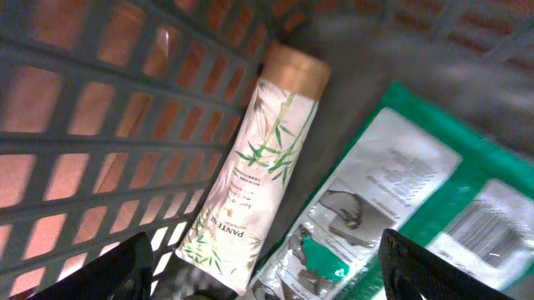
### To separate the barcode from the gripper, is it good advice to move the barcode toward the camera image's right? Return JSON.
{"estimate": "yes"}

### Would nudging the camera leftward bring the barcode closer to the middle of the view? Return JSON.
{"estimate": "no"}

